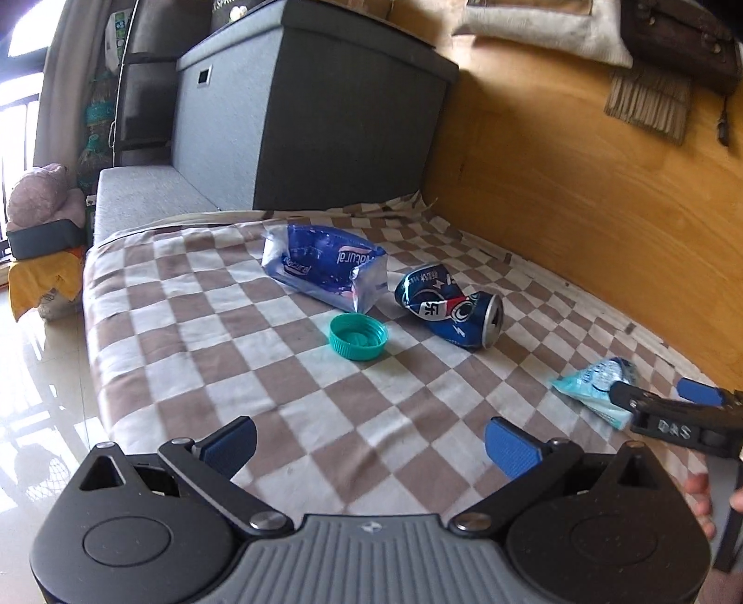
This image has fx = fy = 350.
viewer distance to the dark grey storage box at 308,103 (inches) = 15.6
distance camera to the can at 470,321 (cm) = 30.2
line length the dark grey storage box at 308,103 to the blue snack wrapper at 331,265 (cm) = 26.0
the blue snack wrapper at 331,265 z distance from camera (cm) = 34.7
